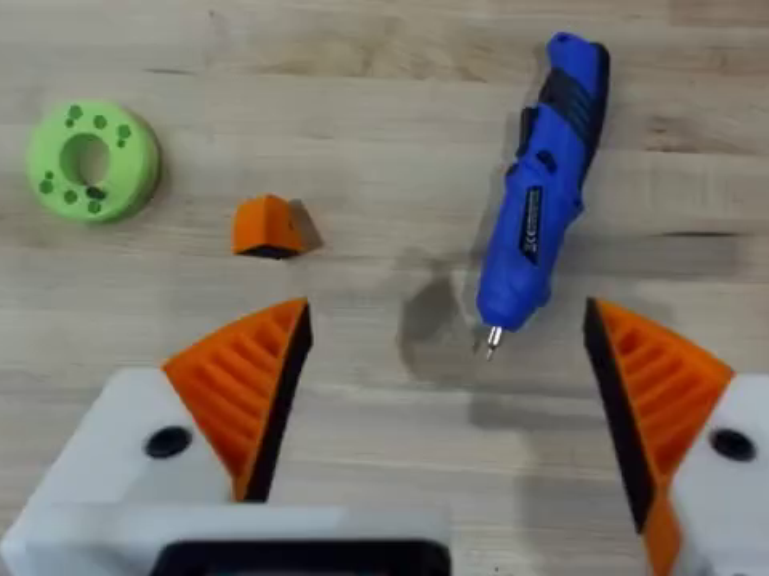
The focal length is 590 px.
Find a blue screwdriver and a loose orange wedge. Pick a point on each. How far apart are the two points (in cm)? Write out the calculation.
Blue screwdriver: at (540, 176), depth: about 38.6 cm
Loose orange wedge: at (269, 228), depth: about 36.3 cm
Offset across the image: about 17.5 cm
Depth offset = 38.6 - 36.3 = 2.3 cm
Straight-line distance = sqrt(offset across the image^2 + depth offset^2) = sqrt(17.5^2 + 2.3^2) = 17.7 cm
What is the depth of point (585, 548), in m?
0.428
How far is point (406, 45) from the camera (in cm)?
42.9
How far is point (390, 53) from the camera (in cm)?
42.9
